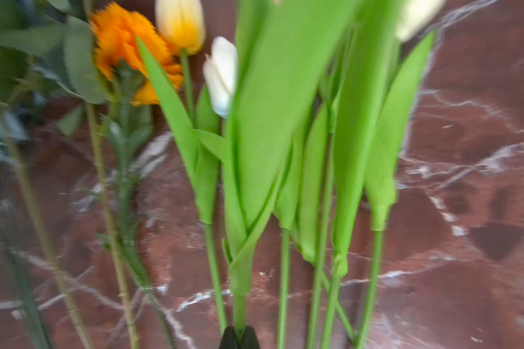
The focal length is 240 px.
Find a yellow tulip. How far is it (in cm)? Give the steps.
Position in the image: (177, 2)
Opposite edges: (156, 21), (203, 17)
Span in the image = sqrt((203 - 156)^2 + (21 - 17)^2) = 47 px
Actual span ≈ 3.2 cm
Distance from the camera = focal length * actual span / span in the image = 240 * 3.2 / 47 = 16.3 cm
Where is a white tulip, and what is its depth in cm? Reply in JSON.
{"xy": [221, 63], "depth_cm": 15.3}
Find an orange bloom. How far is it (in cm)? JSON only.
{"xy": [119, 25], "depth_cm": 14.6}
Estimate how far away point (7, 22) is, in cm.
12.7
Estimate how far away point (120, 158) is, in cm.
18.0
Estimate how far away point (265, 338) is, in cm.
17.2
